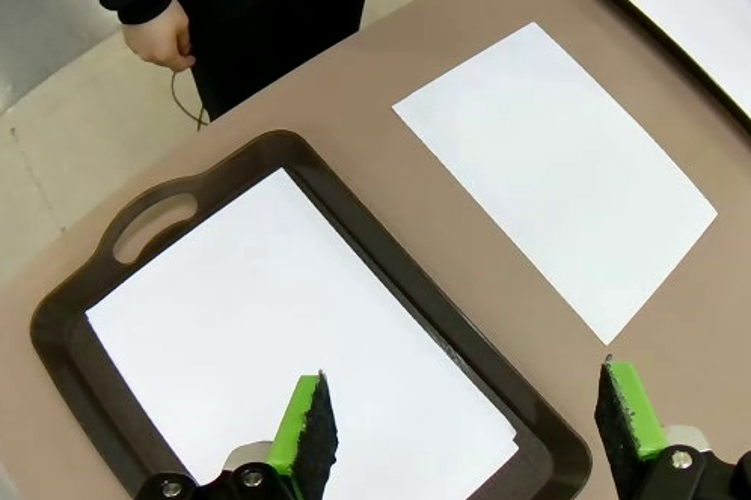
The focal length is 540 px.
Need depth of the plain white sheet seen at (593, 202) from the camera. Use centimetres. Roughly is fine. It's about 51 cm away.
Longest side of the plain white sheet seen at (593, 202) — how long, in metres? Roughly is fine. 0.29 m or so.
